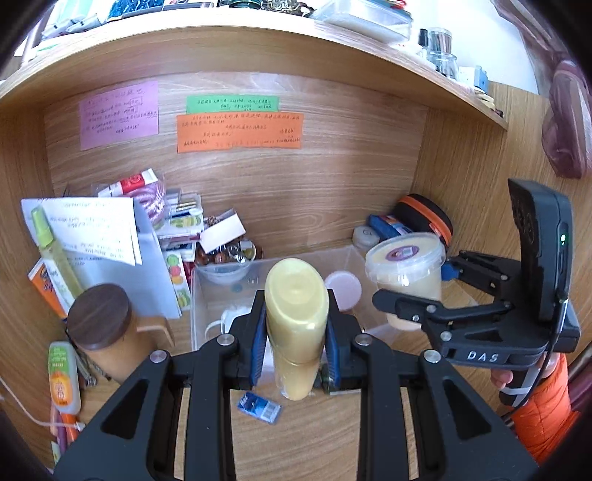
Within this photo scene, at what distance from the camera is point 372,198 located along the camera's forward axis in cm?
50.6

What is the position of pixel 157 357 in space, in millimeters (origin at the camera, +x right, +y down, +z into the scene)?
(-50, 43, 63)

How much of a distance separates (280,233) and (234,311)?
24.0 centimetres

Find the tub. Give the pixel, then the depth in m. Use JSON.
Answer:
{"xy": [407, 270], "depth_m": 0.147}

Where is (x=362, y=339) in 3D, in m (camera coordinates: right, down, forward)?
(0.025, 0.038, 0.078)

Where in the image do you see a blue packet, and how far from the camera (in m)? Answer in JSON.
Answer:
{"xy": [259, 407], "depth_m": 0.205}

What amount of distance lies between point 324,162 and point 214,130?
0.687ft

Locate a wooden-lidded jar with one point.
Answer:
(100, 318)

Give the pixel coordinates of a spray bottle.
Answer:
(55,255)

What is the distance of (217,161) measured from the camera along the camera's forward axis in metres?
0.340

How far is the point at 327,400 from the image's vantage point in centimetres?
22.4

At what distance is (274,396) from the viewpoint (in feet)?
0.740

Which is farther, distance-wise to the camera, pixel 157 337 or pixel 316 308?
pixel 157 337

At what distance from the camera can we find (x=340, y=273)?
13.21 inches

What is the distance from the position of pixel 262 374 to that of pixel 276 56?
0.362m

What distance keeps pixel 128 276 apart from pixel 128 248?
0.098m

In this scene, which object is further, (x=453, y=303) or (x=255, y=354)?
(x=453, y=303)

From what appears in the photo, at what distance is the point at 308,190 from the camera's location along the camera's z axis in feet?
1.428

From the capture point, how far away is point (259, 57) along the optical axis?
200 millimetres

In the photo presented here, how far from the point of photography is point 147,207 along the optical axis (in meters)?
0.245

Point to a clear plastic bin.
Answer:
(207, 292)

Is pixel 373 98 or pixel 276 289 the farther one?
pixel 373 98

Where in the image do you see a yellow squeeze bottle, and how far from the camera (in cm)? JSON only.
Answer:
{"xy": [296, 314], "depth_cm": 9.0}
